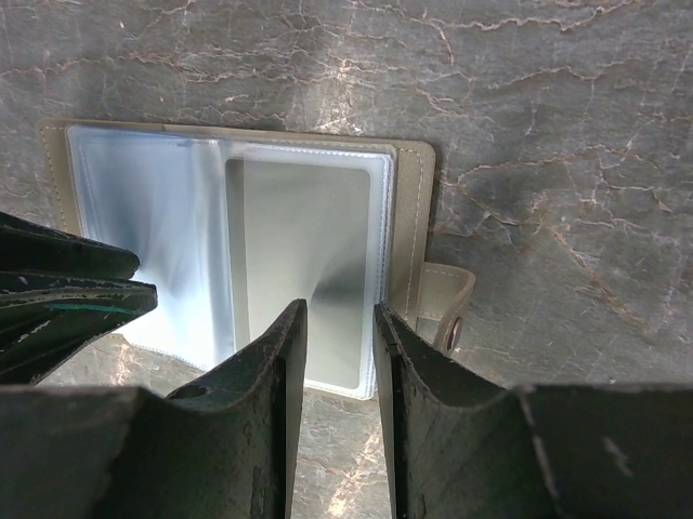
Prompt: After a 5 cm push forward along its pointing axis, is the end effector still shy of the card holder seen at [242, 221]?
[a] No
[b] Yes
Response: [a]

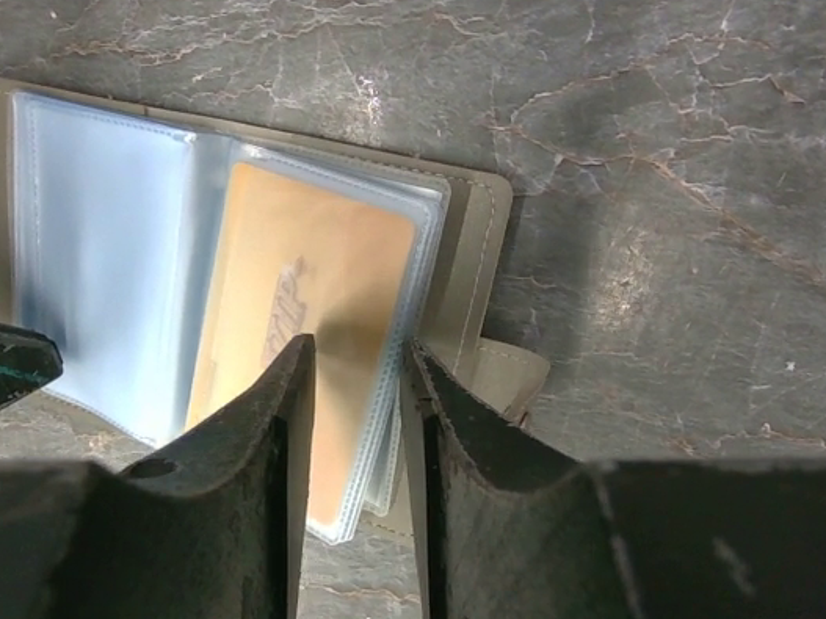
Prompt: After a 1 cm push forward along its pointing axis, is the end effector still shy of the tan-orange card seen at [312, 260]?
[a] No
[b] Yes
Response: [b]

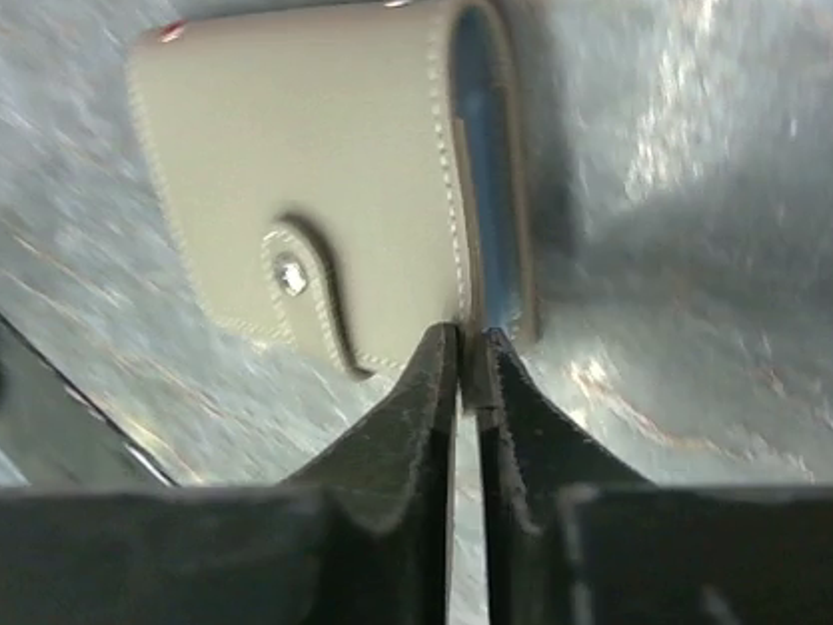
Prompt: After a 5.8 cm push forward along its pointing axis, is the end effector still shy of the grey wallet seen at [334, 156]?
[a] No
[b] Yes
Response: [a]

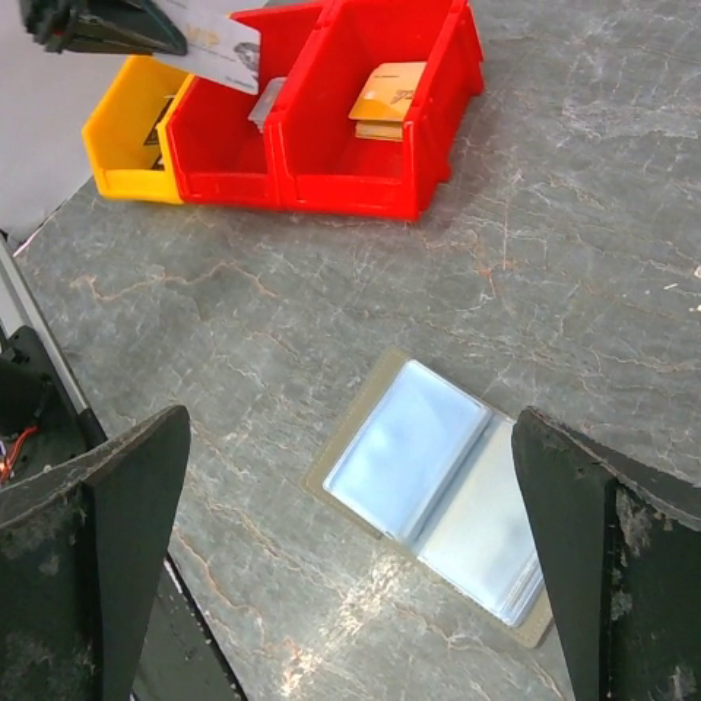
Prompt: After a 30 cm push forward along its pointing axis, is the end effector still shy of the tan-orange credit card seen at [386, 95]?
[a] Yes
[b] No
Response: [a]

